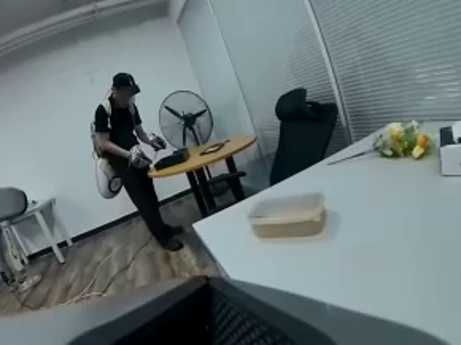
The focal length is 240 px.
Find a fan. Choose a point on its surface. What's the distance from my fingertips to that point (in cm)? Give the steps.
Where the fingertips would meet: at (194, 277), depth ≈ 10.7 cm
Fan: at (185, 116), depth ≈ 289.9 cm
Forward = object depth − fingertip depth = 289.9 − 10.7 = 279.2 cm
Right of the fingertips ≈ -28.9 cm
Down from the fingertips ≈ -63.1 cm
Distance = √(forward² + right² + down²) = √(279.2² + (-28.9)² + (-63.1)²) = 287.7 cm
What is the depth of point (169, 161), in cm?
184.3
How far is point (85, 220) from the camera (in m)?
3.00
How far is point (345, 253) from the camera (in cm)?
36.0
